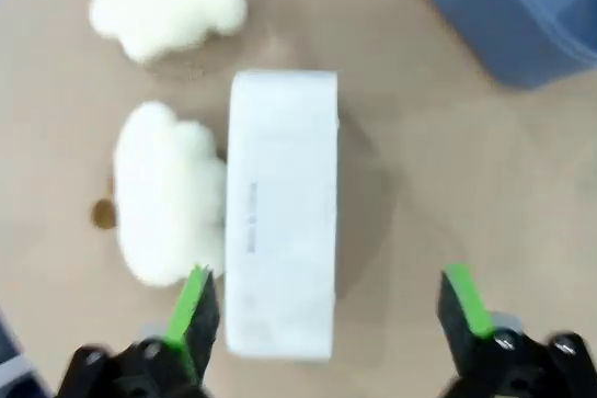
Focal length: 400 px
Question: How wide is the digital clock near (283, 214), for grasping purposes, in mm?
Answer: 48

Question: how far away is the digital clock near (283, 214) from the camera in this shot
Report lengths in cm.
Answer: 16.6

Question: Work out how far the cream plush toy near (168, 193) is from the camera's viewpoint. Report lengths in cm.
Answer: 19.8

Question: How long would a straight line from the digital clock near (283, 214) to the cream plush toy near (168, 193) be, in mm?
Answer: 71

